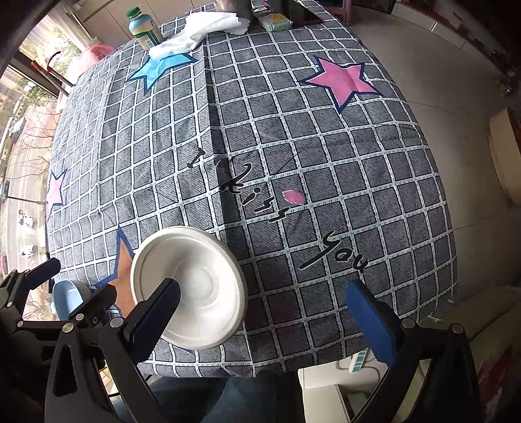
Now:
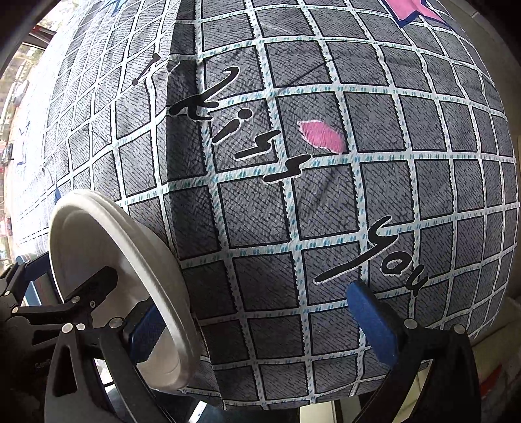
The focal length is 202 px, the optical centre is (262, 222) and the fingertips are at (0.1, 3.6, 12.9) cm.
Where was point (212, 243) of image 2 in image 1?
[246, 253]
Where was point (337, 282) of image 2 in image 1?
[311, 268]
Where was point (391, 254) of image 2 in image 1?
[339, 250]
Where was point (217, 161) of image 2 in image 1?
[245, 214]
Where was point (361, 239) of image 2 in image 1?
[320, 244]
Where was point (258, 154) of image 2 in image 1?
[265, 209]
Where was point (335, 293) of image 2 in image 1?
[311, 274]
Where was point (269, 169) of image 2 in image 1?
[271, 215]
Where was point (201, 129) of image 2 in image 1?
[236, 198]
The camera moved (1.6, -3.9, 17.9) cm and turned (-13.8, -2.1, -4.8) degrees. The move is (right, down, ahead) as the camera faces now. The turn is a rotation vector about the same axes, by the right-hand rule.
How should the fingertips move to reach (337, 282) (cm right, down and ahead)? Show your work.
In image 1: (311, 268)
Lens distortion: small
With the camera's turn undone = (311, 268) rotated by (13.8, 2.1, 4.8) degrees = (316, 223)
Parallax in y = 223 - 282 = -59 px
Pixels from centre = 223 - 222 = 1 px
Depth = (focal length × move down - pixels from centre × move ahead) / parallax = (202 × (-3.9) - 1 × 17.9) / (-59) = (-787.8 - 17.9) / (-59) = -805.7 / (-59) = 13.7 cm
Right of the camera ≈ 5.5 cm
Down from the camera ≈ 4.4 cm
From the fingertips = (right, down, depth) - fingertips = (5.5, 4.4, 13.7) - (0.1, 3.6, 12.9) = (5.4, 0.8, 0.8) cm
If I closed now, would that point be between the fingertips? no
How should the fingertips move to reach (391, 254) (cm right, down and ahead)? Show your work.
In image 1: (339, 250)
Lens distortion: too large to triangulate
Estimated depth ≈ 12.3 cm
Right of the camera ≈ 9.3 cm
Down from the camera ≈ 2.3 cm
From the fingertips = (right, down, depth) - fingertips = (9.3, 2.3, 12.3) - (0.1, 3.6, 12.9) = (9.2, -1.3, -0.6) cm
If I closed now, would that point be between the fingertips? no
